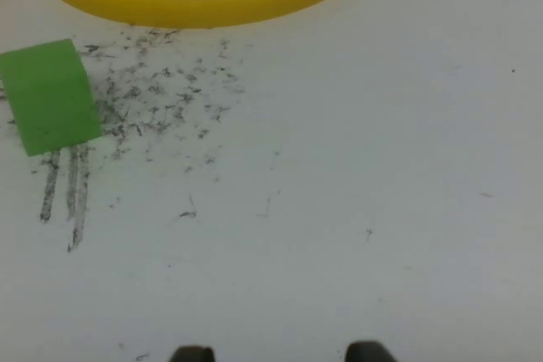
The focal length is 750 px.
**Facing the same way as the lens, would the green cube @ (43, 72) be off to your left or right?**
left

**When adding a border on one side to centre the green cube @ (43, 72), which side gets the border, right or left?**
left

